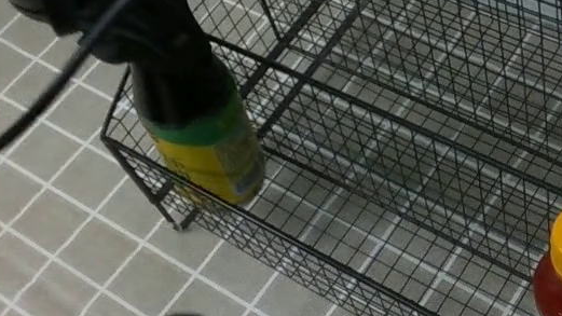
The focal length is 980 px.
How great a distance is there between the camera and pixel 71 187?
2.452 ft

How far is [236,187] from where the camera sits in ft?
1.985

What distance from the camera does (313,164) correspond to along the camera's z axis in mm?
690

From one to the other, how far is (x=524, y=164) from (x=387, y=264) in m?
0.114

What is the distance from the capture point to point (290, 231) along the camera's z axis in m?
0.668

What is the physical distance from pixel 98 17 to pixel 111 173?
0.296 metres

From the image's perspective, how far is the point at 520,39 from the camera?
699 mm

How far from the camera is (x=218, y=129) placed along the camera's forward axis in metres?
0.562

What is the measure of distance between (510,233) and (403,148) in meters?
0.102

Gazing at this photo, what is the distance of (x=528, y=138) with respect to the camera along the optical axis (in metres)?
0.651

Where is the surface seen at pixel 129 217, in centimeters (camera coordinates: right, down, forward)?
(-10.5, 4.2, 71.6)

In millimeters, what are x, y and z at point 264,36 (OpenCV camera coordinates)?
(-13, -96, 773)

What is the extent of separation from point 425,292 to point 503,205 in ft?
0.255

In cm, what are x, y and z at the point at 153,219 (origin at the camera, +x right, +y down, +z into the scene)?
(-8.8, 4.3, 70.8)

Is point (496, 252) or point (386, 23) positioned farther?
point (386, 23)

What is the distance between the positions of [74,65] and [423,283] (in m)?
0.266

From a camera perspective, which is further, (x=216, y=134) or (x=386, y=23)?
(x=386, y=23)

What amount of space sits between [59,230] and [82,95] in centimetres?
12.0

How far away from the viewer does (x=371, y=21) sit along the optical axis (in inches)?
29.47

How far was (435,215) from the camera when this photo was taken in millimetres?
640
